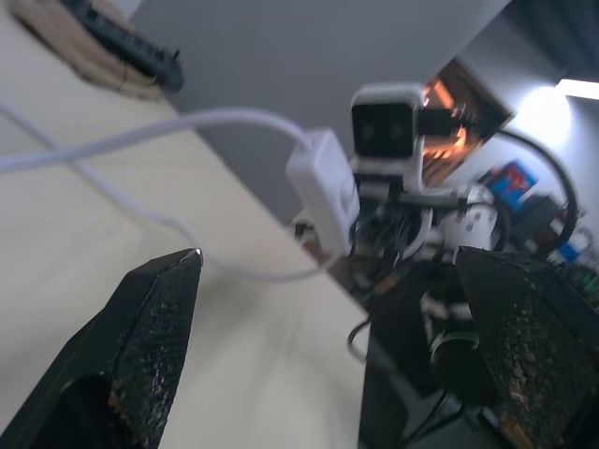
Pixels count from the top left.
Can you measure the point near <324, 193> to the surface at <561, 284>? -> roughly 3.5 inches
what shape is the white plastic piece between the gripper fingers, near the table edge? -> a small rectangular block
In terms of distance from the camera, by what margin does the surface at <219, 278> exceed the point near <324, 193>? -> roughly 9.4 inches
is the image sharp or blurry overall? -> It's fairly soft and blurry, especially in the background.
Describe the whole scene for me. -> Two dark gripper fingers reach in from the bottom corners toward a pale tabletop, where a small white block with a cord attached sits near the edge. Past the table there's a grey surface and what looks like a white and black robot arm. The background on the right is cluttered, with dark cables, a blue and red item and a bright light.
